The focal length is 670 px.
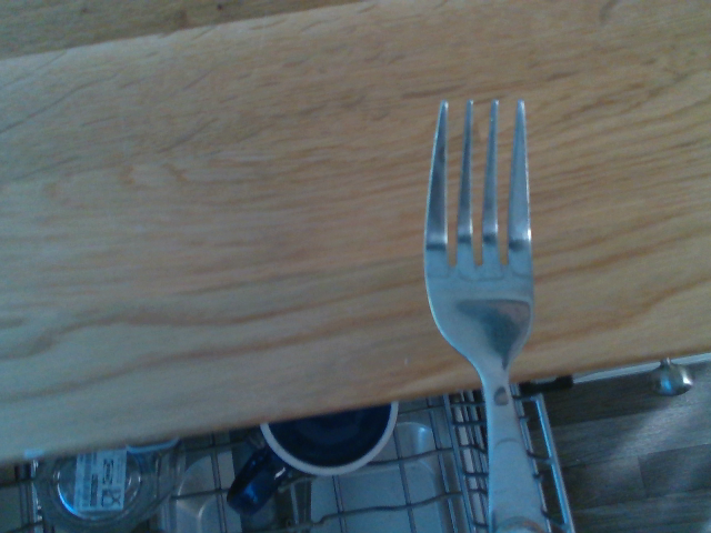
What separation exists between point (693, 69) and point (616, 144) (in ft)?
0.138

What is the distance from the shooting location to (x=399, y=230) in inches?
9.41

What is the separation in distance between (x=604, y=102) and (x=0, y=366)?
232mm

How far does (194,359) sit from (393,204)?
0.288ft

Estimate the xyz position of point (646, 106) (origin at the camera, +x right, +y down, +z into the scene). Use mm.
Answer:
(105, -56, 246)

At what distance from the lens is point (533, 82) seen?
249 millimetres

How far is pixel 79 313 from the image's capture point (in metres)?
0.236

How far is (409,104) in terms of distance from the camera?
9.78 inches

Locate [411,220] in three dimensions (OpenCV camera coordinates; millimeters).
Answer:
(20, -14, 240)

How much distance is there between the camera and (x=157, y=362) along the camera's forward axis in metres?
0.232

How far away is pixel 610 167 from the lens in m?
0.242

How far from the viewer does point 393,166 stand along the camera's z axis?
24.4 centimetres

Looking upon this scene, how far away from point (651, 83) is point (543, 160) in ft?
0.162

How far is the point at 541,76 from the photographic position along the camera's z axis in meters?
0.249
